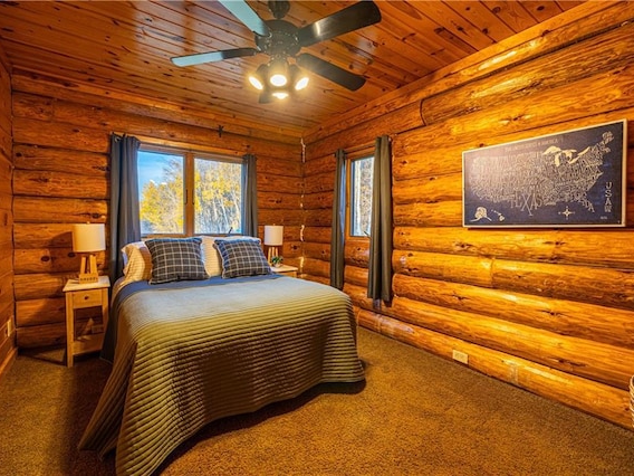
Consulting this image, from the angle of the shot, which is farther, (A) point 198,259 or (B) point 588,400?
(A) point 198,259

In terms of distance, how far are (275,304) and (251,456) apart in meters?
0.82

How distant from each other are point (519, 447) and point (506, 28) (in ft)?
8.81

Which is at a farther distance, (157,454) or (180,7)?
(180,7)

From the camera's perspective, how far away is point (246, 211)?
13.2 ft

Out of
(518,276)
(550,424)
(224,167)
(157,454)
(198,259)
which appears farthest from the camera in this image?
(224,167)

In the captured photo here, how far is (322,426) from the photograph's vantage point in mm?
1861

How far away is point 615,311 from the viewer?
6.34ft

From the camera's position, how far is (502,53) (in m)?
2.41

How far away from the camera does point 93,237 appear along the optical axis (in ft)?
9.05

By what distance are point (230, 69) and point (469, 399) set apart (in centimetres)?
322

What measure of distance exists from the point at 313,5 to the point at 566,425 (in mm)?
2995

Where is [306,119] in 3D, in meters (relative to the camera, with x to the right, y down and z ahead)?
(-0.15, -1.55, 4.11)

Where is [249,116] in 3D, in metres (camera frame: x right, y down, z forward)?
(-0.87, -1.54, 3.99)

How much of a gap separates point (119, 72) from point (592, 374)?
4.30 metres

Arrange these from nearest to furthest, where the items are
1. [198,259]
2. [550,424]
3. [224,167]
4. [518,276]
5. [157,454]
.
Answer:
1. [157,454]
2. [550,424]
3. [518,276]
4. [198,259]
5. [224,167]

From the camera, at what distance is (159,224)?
11.9 feet

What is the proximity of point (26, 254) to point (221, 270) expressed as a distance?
5.85 ft

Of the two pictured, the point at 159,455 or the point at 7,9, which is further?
the point at 7,9

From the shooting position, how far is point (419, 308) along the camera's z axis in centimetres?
303

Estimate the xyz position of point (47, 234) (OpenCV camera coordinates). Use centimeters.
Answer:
(-258, -4, 295)

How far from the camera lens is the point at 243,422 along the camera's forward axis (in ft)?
6.11

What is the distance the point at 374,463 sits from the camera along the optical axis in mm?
1584
